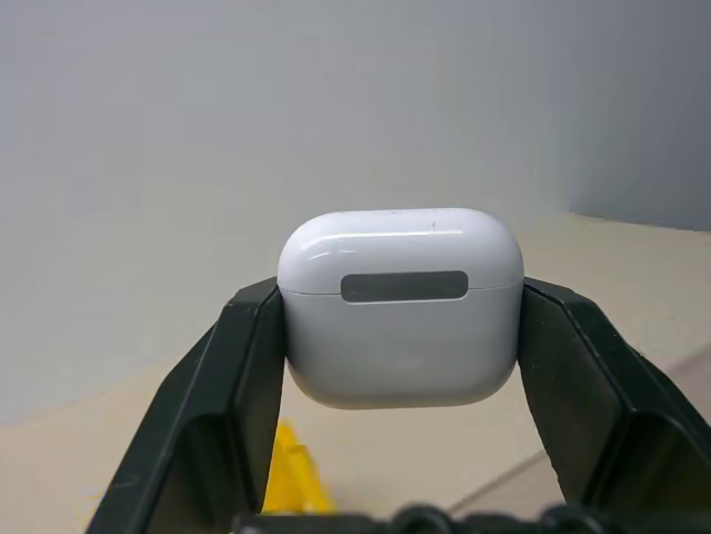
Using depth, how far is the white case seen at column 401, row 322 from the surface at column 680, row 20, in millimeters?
1055 mm
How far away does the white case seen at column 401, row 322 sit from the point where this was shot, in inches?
3.4 in
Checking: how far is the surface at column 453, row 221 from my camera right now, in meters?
0.086 m
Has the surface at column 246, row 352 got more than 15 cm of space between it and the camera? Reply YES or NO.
NO
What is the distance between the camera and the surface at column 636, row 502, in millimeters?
64 mm
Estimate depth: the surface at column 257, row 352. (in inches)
2.7 in
